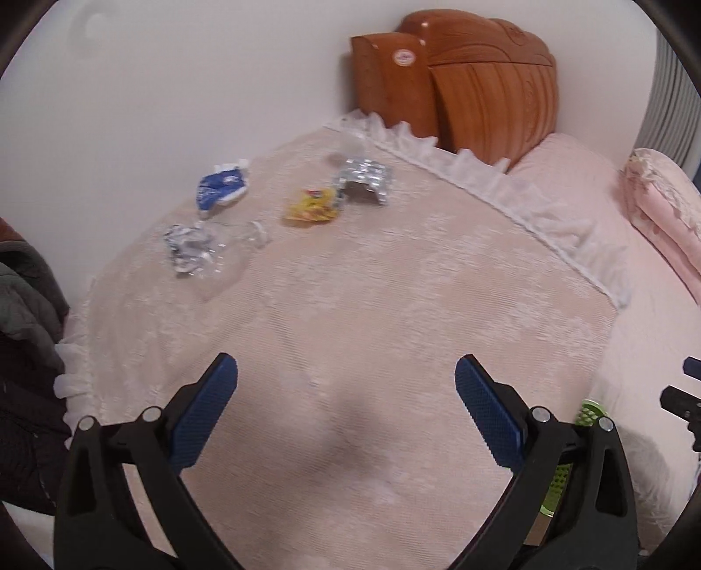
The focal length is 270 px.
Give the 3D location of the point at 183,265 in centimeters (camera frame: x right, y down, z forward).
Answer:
(-20.0, -2.5, 29.1)

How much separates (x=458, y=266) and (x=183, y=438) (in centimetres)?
26.1

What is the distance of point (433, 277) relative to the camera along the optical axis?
0.25m

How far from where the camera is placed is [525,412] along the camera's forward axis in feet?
0.21

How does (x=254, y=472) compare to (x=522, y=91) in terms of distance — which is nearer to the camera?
(x=254, y=472)

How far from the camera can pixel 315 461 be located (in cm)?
17.5

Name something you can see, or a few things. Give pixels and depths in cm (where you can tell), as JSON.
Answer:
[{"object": "silver foil pack", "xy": [366, 179], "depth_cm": 30.5}, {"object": "yellow wrapper", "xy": [312, 205], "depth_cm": 30.1}, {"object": "blue wrapper", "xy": [221, 188], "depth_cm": 33.6}, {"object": "lace-covered table", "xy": [350, 307]}]

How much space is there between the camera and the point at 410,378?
0.20m

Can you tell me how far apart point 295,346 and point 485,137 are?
686 millimetres

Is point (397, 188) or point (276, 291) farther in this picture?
point (397, 188)

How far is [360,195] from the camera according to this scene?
0.34m

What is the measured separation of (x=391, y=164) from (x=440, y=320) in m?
0.26

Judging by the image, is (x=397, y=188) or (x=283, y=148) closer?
(x=397, y=188)

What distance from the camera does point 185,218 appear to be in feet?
1.22

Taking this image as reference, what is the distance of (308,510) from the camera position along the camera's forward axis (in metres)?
0.15

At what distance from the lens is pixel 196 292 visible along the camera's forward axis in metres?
0.28

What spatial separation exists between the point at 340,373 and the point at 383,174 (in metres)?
0.24

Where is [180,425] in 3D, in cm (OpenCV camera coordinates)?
(-5.0, 4.2, 6.2)
